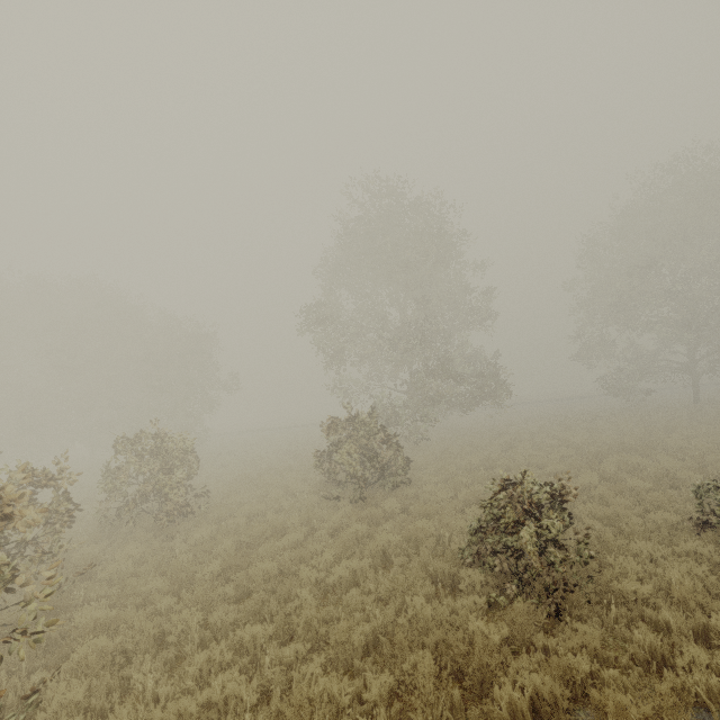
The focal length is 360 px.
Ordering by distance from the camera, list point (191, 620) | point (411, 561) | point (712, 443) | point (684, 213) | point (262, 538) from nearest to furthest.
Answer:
point (191, 620) < point (411, 561) < point (262, 538) < point (712, 443) < point (684, 213)

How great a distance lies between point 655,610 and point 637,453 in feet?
35.7

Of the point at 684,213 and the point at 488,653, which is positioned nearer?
the point at 488,653

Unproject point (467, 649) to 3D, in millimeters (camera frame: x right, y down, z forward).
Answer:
(1463, 3945, 4902)

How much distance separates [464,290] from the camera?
2567cm

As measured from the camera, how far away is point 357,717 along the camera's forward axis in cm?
428

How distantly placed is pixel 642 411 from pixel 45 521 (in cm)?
3279

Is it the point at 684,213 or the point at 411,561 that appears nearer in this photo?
the point at 411,561

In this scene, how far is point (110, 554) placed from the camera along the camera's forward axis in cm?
1030

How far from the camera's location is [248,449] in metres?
29.9

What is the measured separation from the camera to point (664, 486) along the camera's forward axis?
428 inches

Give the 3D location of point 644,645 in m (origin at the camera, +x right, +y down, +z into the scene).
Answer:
(3.95, 3.97, 5.01)

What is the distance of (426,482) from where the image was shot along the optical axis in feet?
46.2

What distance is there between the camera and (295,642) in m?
5.77

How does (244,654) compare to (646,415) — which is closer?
(244,654)

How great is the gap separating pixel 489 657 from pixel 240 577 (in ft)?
17.6

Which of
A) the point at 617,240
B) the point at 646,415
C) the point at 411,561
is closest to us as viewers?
the point at 411,561

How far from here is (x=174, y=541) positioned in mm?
10586

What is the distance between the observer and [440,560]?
7.56 metres

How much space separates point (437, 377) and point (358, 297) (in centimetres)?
1030

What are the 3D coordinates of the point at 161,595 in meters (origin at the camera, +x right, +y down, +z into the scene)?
(-4.04, 4.80, 7.33)
